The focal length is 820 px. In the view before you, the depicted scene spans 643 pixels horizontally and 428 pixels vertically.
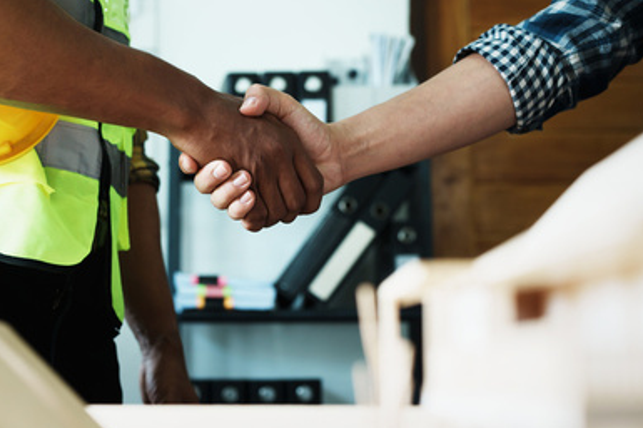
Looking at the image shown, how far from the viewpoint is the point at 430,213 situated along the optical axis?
103 inches

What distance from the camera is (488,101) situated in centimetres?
119

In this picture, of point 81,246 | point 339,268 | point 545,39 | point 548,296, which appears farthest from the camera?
point 339,268

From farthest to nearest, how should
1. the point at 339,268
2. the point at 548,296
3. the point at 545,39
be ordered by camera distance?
the point at 339,268
the point at 545,39
the point at 548,296

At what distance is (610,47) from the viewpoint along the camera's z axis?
1.17m

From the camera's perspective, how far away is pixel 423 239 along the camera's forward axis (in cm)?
255

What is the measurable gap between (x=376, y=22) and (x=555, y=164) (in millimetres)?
772

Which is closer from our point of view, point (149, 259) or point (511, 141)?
point (149, 259)

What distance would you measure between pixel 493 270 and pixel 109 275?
878 millimetres

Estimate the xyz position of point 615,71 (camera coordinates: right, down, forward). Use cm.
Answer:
(40, -19, 121)

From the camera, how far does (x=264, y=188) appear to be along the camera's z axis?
1.11 meters

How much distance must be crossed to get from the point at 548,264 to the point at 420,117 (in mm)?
1016

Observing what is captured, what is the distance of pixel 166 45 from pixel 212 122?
1900 mm

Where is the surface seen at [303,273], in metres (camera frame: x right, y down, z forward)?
(-0.06, 0.18, 2.45)

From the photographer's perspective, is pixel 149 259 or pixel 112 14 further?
pixel 149 259

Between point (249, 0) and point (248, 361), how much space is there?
3.99 feet

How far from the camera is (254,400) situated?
92.2 inches

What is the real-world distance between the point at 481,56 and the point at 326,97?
4.39ft

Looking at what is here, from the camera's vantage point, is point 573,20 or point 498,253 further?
point 573,20

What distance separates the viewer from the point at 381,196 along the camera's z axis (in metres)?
2.52

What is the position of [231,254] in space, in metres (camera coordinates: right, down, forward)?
(-0.29, 0.13, 2.66)

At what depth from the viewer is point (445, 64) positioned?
9.63 feet

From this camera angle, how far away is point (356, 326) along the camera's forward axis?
2673mm
